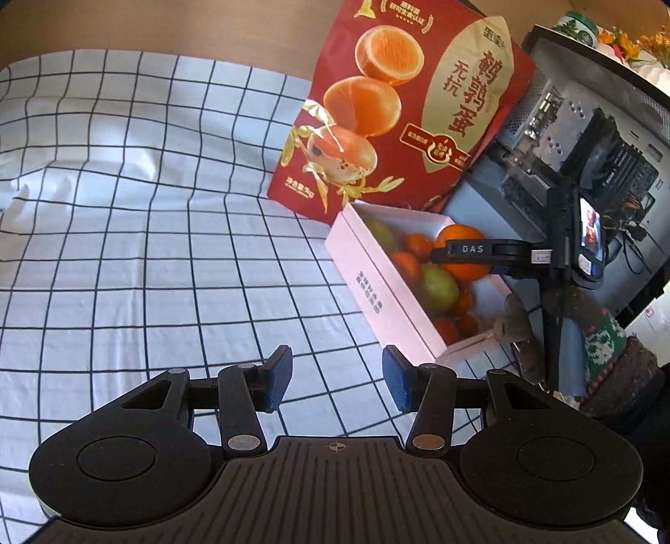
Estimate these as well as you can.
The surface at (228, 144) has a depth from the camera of 35.4 centimetres.
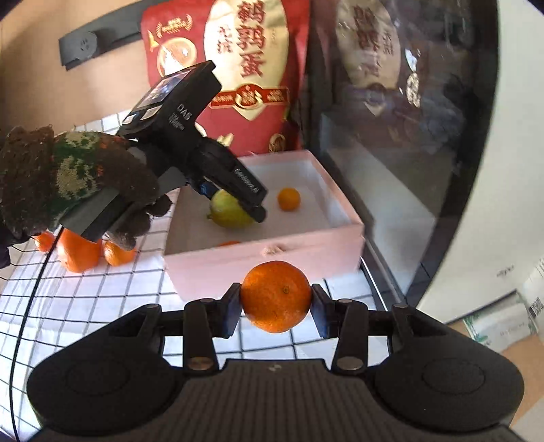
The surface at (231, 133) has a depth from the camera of 36.2 centimetres.
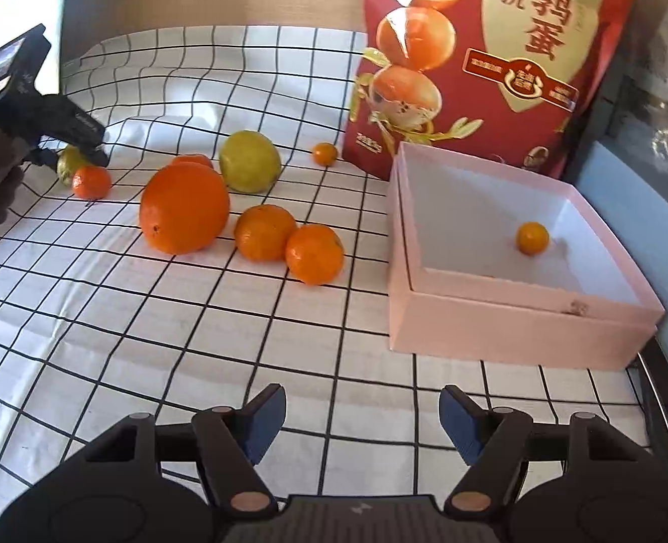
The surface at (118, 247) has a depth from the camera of 28.5 centimetres.
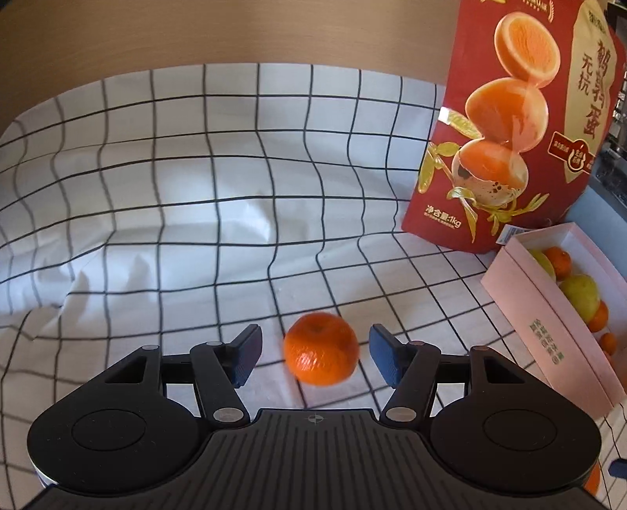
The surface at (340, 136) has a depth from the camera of 27.5 centimetres.
